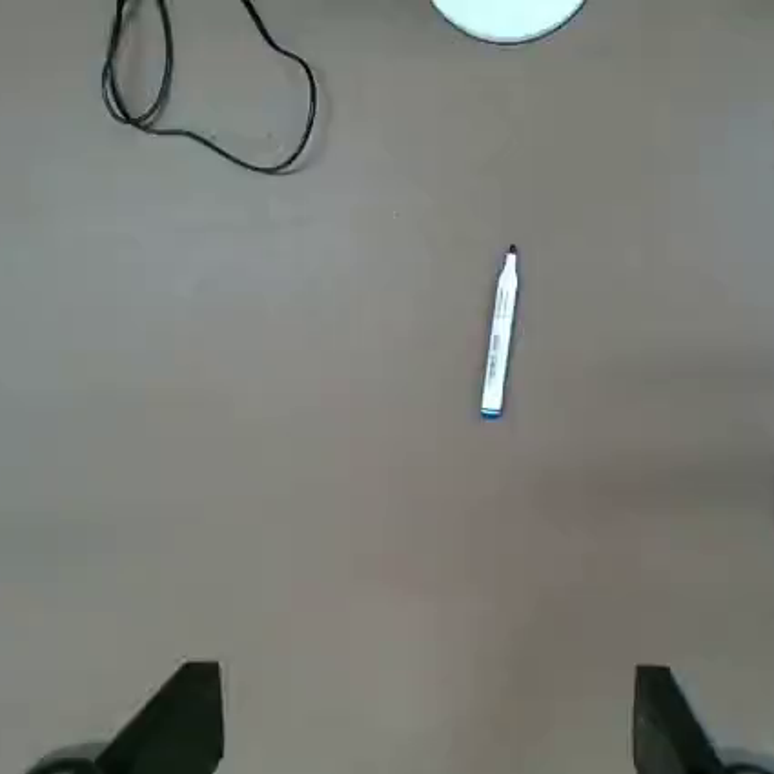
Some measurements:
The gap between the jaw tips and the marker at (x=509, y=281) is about 0.443 metres.
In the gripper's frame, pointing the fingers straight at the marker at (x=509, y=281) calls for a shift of 0.032 metres to the right and 0.129 metres up.
